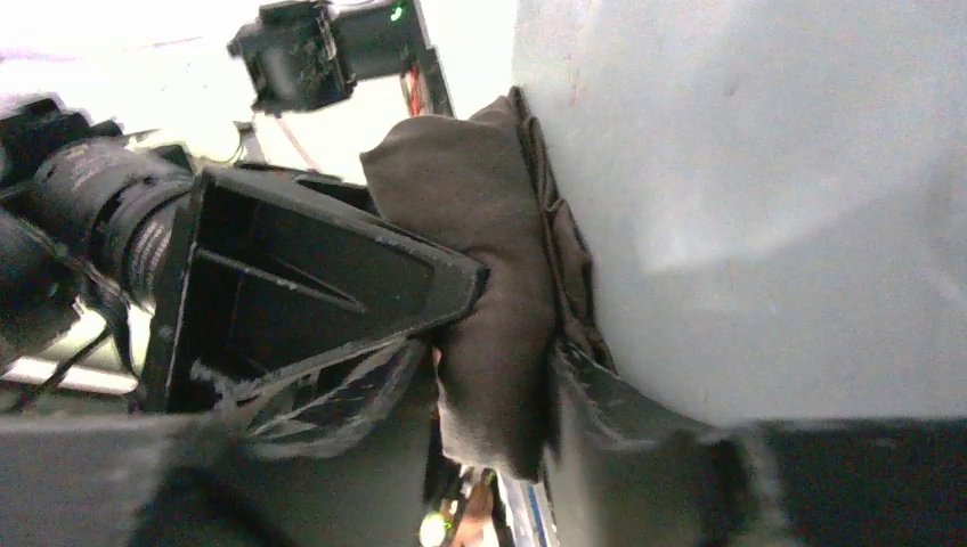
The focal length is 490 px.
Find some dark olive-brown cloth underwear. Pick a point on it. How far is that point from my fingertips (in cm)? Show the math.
Where the fingertips would meet: at (486, 332), depth ~ 14.9 cm
Dark olive-brown cloth underwear: at (457, 173), depth ~ 13.4 cm
Ahead = object depth - fingertip depth = 13.4 - 14.9 = -1.5 cm
Right of the fingertips ~ -0.8 cm
Down from the fingertips ~ -4.5 cm
Straight-line distance = sqrt(ahead**2 + right**2 + down**2) = sqrt((-1.5)**2 + (-0.8)**2 + (-4.5)**2) = 4.8 cm
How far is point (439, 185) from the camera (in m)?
0.132
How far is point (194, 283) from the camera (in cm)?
13.6
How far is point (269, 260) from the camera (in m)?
0.142
